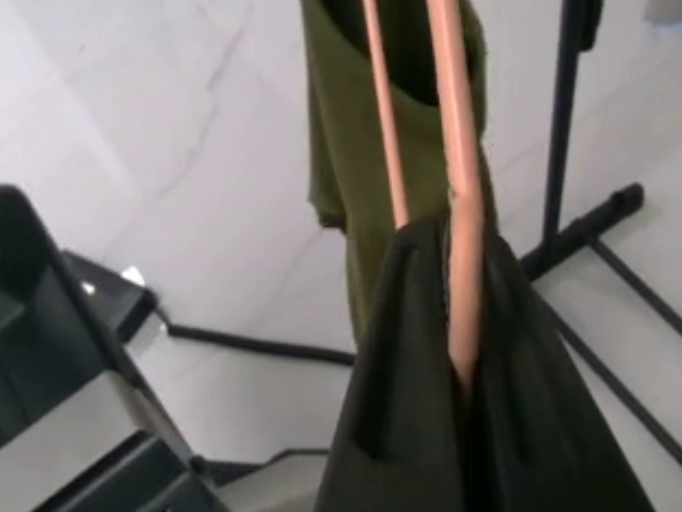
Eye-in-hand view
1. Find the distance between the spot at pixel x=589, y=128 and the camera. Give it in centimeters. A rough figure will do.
129 cm, roughly.
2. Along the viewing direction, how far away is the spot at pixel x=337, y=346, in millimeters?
The spot at pixel x=337, y=346 sits about 1144 mm away.
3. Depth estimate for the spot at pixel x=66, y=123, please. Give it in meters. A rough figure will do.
That's 1.51 m.
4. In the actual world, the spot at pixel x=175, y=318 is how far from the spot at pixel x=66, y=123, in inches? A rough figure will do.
22 in or so.
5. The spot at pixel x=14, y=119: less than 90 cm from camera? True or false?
False.
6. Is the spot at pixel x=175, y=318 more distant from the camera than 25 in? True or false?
True.
